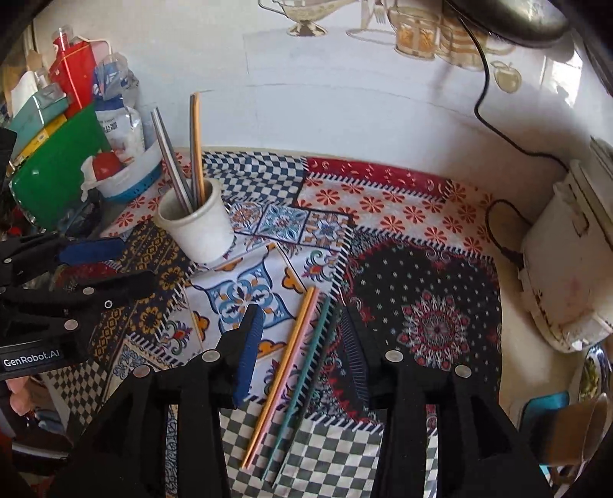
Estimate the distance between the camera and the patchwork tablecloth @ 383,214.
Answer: 35.2 cm
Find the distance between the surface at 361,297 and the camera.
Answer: 28.0 cm
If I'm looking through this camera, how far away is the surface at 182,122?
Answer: 39.9 cm
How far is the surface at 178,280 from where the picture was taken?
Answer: 30.7 cm
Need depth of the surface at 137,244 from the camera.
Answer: 35.7 cm
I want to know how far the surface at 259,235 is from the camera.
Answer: 34.5 cm
